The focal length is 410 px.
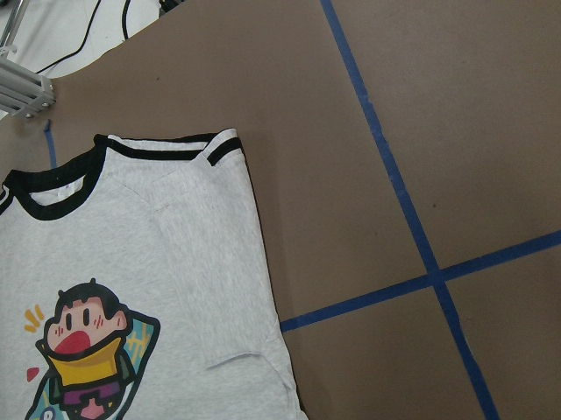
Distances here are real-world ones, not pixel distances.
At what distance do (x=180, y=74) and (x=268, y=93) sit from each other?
0.124 metres

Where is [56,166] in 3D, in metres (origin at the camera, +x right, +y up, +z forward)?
(-0.299, 0.056, 0.538)

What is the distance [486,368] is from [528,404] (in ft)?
0.116

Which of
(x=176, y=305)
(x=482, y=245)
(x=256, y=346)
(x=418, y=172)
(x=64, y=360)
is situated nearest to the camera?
(x=482, y=245)

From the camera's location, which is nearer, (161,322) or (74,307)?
(161,322)

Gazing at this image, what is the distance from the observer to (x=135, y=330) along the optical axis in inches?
17.52

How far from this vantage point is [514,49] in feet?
1.126

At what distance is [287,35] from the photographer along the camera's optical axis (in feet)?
1.421

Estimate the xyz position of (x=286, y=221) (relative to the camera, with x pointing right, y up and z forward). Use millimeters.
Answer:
(5, -13, 400)

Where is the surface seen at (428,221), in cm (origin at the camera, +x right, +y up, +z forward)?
(12.6, -1.1, 34.7)

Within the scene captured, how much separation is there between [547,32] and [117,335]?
510mm

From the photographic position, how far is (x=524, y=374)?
0.996 feet

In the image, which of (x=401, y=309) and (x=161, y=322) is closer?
(x=401, y=309)

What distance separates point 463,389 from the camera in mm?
317

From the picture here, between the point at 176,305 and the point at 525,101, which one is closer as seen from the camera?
the point at 525,101

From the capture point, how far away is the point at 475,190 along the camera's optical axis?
1.107 feet

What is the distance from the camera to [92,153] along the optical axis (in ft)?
1.674

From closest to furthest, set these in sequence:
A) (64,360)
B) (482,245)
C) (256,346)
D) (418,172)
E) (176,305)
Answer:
(482,245), (418,172), (256,346), (176,305), (64,360)

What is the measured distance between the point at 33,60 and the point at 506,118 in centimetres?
80.8

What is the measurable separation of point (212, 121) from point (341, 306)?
245mm

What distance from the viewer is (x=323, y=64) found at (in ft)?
1.348

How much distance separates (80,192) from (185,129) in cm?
16.4

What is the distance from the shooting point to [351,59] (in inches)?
15.75
